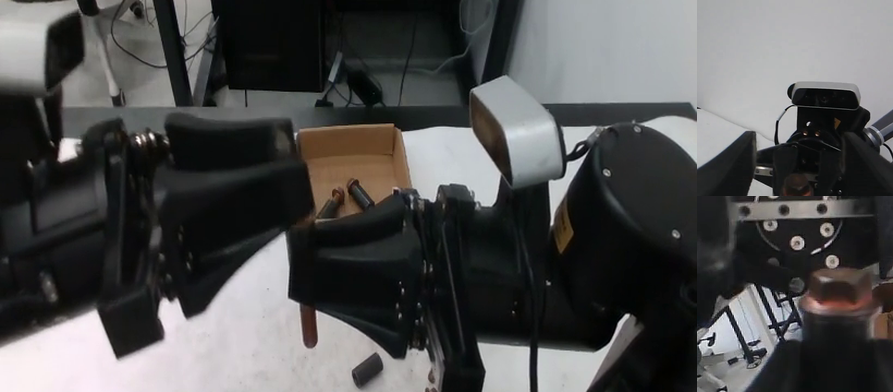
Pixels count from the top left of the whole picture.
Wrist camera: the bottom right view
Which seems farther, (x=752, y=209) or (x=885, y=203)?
(x=752, y=209)

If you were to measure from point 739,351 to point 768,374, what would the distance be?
9.483 feet

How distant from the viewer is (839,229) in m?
0.189

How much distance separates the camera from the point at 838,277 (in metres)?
0.112

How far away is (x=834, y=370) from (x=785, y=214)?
94 millimetres

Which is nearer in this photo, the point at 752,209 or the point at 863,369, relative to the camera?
the point at 863,369

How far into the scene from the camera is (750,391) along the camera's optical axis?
3.66 inches

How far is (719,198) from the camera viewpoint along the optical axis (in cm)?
16.2

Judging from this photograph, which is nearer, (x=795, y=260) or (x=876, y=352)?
(x=876, y=352)

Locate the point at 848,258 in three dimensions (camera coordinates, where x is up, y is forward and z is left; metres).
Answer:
(0.015, 0.192, -0.023)

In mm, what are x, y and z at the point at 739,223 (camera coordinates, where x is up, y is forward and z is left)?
(29, 186, 23)

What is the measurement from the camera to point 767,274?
0.193 metres

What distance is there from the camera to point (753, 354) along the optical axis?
9.281 ft

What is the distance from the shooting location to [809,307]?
0.113 metres

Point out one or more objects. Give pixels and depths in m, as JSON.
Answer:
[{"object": "copper-coloured hex-head bolt", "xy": [838, 294], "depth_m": 0.111}]

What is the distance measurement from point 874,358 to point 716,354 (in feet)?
9.513

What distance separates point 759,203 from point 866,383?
0.100 meters

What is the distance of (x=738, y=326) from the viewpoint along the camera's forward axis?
284.8cm
